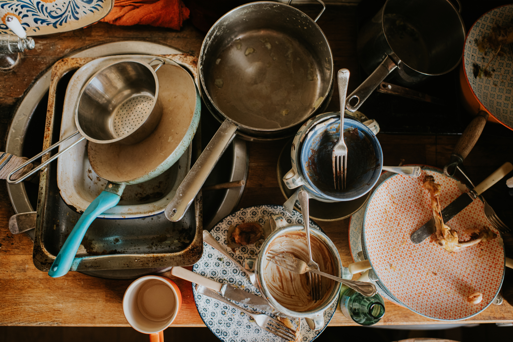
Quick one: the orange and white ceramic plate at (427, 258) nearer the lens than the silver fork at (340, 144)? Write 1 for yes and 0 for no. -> 0
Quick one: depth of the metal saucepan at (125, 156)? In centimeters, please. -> around 52.9 centimetres
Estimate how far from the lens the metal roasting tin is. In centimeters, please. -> around 53.9 centimetres
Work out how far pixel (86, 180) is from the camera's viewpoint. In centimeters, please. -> around 53.7 centimetres
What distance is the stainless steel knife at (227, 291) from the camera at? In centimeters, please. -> around 51.5 centimetres
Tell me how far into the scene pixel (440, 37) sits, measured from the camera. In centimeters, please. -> around 57.2 centimetres
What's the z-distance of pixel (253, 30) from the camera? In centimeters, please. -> around 58.1 centimetres
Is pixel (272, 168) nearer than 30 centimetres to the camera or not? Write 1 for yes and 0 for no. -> 0
